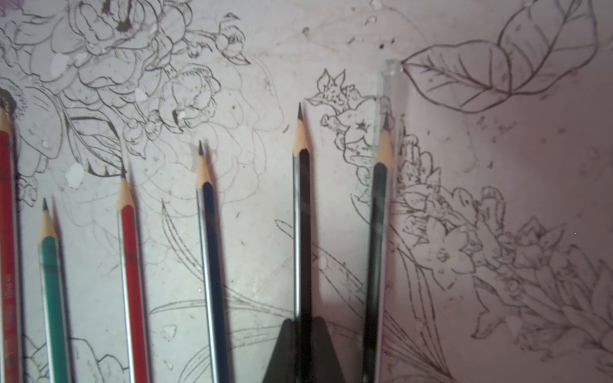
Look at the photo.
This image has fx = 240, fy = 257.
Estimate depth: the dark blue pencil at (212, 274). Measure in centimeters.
10.3
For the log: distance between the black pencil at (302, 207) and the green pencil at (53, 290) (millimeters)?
128
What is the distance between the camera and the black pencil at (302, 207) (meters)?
0.100
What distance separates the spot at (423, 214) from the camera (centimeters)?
9.3
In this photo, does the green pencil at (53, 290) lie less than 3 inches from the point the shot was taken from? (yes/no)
No.
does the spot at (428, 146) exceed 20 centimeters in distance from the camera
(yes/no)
No.
